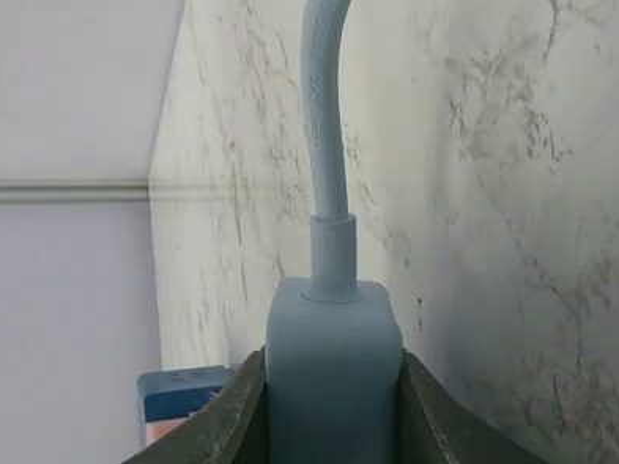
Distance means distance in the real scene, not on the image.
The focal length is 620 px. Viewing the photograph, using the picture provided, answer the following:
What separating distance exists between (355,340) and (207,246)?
1.196ft

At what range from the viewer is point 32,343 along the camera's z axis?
0.889 meters

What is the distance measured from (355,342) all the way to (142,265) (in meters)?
0.883

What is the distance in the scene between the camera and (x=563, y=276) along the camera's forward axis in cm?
11.0

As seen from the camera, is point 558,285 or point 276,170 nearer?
point 558,285

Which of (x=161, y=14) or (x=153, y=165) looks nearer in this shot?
(x=161, y=14)

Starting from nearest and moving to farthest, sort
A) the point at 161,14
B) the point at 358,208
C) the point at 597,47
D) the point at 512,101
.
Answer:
the point at 597,47 < the point at 512,101 < the point at 358,208 < the point at 161,14

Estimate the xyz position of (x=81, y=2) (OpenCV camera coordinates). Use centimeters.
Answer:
(-18.5, -18.6, 52.3)

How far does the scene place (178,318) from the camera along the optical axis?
668mm

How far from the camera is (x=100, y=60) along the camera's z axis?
61.1 centimetres

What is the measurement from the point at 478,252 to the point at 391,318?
2.6cm

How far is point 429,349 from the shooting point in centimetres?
15.7

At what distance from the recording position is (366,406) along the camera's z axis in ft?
0.394

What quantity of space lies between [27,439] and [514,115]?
909 mm

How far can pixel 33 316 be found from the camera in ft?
2.946

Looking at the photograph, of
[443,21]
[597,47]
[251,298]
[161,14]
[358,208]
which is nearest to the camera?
[597,47]

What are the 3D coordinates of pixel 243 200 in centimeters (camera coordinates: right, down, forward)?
(-3.7, -1.7, 35.2)

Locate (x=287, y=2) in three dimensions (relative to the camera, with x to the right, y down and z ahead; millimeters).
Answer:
(-9, -95, 262)

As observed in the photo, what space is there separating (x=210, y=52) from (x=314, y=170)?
32.8 cm

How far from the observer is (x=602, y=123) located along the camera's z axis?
0.101m

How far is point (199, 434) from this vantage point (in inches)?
3.61

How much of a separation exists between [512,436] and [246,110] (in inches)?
9.93

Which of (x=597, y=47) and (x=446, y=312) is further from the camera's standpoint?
(x=446, y=312)
